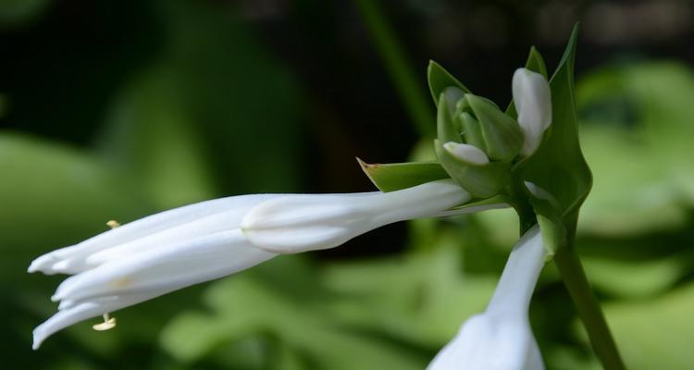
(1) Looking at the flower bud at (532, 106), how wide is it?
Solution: 0.008 meters.
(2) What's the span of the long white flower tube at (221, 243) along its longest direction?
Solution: 0.110 meters.
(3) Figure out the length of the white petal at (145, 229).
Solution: 0.060 meters.
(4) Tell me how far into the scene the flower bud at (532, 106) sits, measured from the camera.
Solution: 0.322 meters.
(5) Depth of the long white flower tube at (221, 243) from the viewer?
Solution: 0.331 meters.
